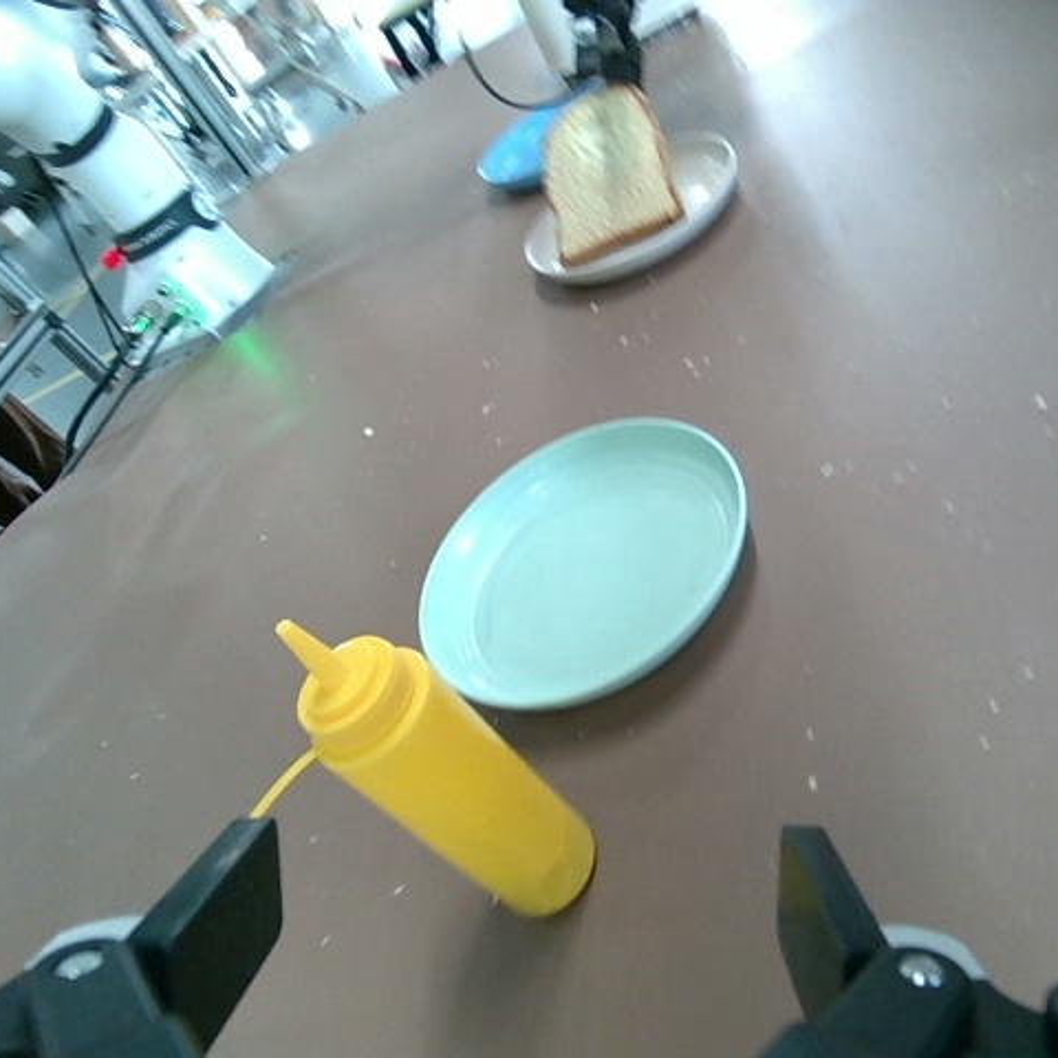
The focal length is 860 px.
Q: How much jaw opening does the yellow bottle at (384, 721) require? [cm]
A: Maybe 4.5 centimeters.
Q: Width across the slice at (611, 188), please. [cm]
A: Something like 11.1 centimeters.
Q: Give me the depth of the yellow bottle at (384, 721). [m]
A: I'd say 0.271 meters.
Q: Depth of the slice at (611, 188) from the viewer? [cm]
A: The depth is 72.8 centimeters.
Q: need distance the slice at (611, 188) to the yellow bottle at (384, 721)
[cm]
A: It comes to 58.4 centimeters.
